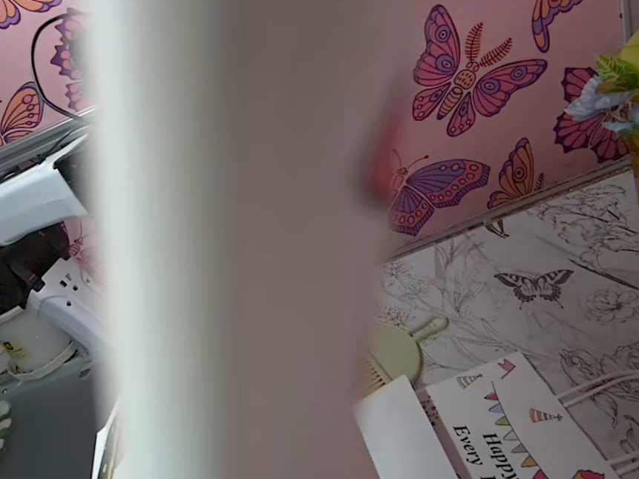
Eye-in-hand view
> please estimate depth for the spot at (633,2)
[m]
The estimated depth of the spot at (633,2) from the camera is 0.818 m.
> Which is the more distant of the spot at (83,404) and the spot at (443,457)?
Between the spot at (83,404) and the spot at (443,457), the greater distance from the camera belongs to the spot at (83,404).
> So how far away from us is the spot at (28,302) in this picture? [m]
From where the picture was taken, the spot at (28,302) is about 0.531 m away.
> depth from camera for the spot at (588,460)
[m]
The z-distance from the camera to the spot at (588,460) is 0.583 m.
> More than 0.43 m between the camera and the spot at (465,101)?
yes
> distance camera the spot at (460,70)
[m]
From the lens, the spot at (460,70) is about 0.825 m away.
